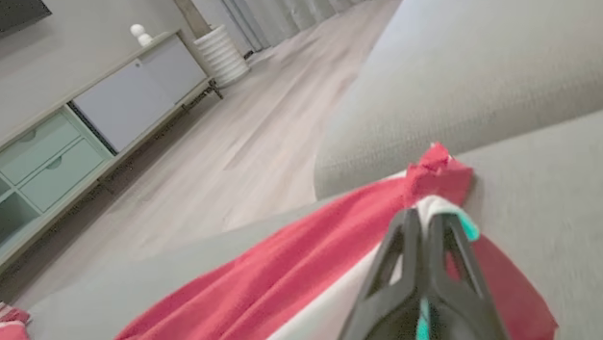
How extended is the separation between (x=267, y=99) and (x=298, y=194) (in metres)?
1.276

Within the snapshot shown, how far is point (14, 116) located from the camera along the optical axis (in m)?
2.682

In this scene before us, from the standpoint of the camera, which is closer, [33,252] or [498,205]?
[498,205]

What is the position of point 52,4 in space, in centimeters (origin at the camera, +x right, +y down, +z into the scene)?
(-133.9, -91.0, 300.8)

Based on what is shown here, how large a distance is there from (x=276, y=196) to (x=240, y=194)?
22.6 centimetres

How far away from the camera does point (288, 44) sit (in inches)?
146.85

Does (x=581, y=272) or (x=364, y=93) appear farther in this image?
(x=364, y=93)

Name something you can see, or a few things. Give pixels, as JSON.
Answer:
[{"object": "leg hem", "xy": [438, 205]}]

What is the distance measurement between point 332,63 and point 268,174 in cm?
105.2

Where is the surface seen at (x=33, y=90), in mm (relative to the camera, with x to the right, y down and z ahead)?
(-1332, -403, 2791)

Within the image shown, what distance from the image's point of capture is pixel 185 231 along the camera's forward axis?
69.44 inches

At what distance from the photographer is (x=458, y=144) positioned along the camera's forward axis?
22.06 inches

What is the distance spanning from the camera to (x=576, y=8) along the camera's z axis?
0.578 meters

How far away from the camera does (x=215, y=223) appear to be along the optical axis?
1.653m

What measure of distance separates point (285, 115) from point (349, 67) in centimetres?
40.7

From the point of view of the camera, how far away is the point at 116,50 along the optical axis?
325.9 cm

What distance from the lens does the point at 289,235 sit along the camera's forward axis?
1.218ft

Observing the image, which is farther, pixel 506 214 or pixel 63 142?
pixel 63 142
